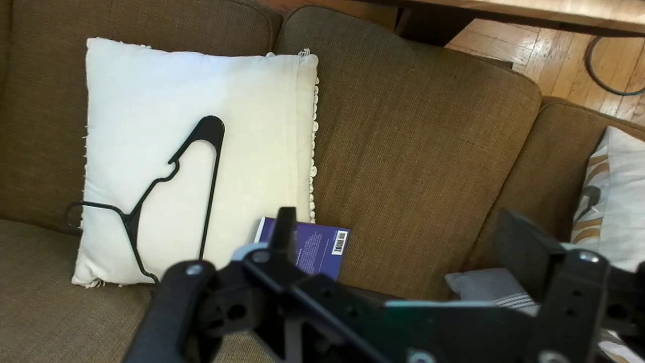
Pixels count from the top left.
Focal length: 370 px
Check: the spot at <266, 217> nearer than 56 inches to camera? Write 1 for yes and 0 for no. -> 1
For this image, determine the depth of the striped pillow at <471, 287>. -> 28.4 inches
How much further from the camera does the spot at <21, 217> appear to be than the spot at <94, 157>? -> 8.4 inches
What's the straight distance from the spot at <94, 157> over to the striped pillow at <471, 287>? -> 28.8 inches
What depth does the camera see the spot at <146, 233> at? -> 25.1 inches
